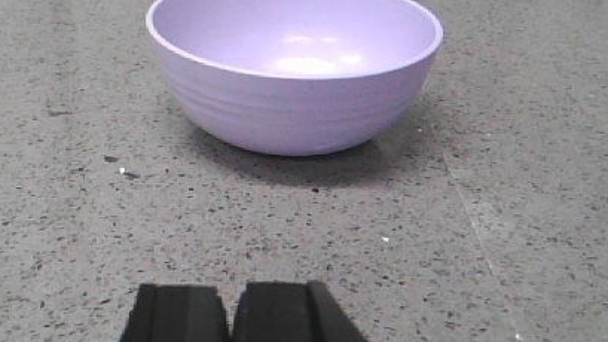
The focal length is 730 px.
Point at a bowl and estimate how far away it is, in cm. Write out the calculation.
Position in the image: (311, 84)
Edge pixels: (159, 65), (430, 65)
Span in the image = 430 - 159 = 271 px
True span ≈ 11.4 cm
Distance from the camera = focal length × true span / span in the image = 730 × 11.4 / 271 = 30.7 cm
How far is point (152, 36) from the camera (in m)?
0.32
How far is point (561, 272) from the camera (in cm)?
27.5
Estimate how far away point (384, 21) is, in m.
0.38
